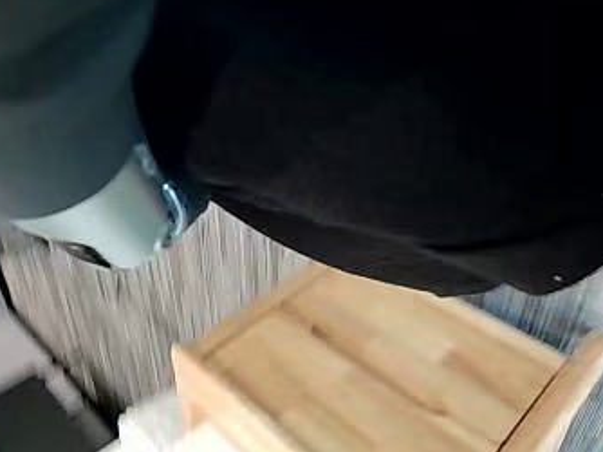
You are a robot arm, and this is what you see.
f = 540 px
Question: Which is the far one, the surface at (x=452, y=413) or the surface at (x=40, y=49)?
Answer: The surface at (x=452, y=413)

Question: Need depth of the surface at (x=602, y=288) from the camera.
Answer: ~75.3 cm

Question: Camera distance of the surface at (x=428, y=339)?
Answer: ~75.7 cm

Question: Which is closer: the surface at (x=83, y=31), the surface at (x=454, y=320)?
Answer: The surface at (x=83, y=31)

